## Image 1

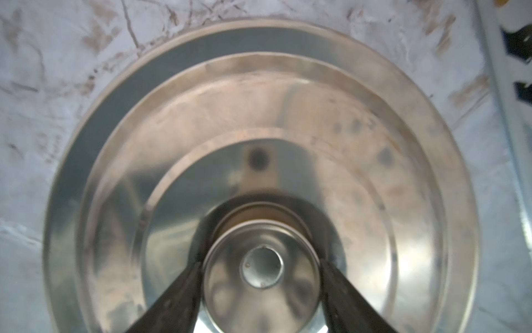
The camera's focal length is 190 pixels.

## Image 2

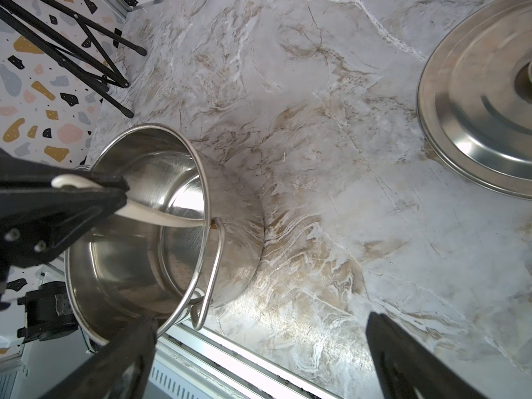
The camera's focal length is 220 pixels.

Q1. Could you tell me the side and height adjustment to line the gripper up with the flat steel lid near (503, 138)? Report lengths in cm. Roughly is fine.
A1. right 29 centimetres / up 3 centimetres

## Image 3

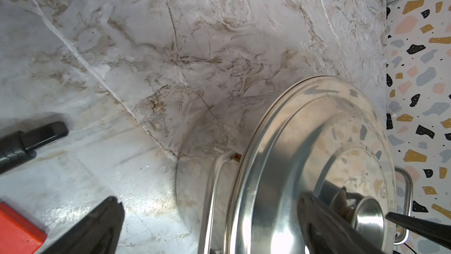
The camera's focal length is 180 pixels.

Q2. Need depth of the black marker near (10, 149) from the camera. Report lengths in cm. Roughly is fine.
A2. approximately 18 centimetres

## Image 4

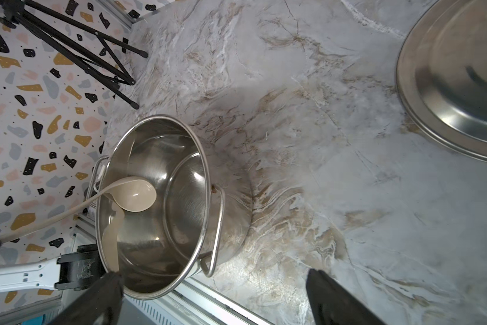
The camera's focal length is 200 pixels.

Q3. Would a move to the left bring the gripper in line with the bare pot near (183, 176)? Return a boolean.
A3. true

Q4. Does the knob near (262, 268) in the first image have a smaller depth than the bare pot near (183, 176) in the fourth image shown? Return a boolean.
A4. true

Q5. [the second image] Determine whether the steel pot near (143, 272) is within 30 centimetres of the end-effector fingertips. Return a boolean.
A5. false

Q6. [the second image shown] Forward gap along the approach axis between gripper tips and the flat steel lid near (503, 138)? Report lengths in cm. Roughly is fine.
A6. approximately 21 centimetres

